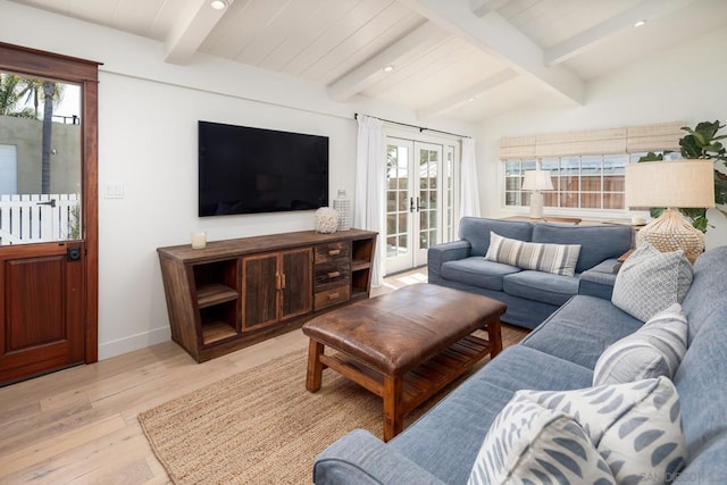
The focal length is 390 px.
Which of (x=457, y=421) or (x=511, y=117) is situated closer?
(x=457, y=421)

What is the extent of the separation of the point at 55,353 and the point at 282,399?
158 cm

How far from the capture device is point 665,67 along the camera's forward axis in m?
4.82

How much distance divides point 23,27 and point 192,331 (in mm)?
2070

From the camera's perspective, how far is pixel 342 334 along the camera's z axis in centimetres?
201

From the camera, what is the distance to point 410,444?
1.17 m

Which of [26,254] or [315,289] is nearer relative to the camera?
[26,254]

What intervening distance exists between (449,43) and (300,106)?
5.00ft

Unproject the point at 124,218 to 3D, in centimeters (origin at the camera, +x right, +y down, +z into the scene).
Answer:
(-170, -17, 277)

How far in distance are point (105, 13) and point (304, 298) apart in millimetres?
2395

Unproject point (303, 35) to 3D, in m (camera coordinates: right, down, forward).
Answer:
(-0.47, -1.63, 3.07)

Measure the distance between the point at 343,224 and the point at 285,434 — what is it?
2464mm

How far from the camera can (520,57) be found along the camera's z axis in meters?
3.74

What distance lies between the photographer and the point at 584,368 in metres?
1.63

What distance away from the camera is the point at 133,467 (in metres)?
1.71

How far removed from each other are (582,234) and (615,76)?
3089 mm

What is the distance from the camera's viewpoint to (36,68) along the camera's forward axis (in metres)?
2.31

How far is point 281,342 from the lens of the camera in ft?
9.98

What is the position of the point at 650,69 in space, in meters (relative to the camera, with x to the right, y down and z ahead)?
(3.62, -2.18, 4.91)

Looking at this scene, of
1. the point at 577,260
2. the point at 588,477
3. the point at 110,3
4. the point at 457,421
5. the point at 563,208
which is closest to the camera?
the point at 588,477

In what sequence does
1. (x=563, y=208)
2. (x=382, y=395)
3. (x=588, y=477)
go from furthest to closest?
(x=563, y=208) > (x=382, y=395) > (x=588, y=477)

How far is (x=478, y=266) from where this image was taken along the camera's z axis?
11.7ft

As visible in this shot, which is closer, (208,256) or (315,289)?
(208,256)
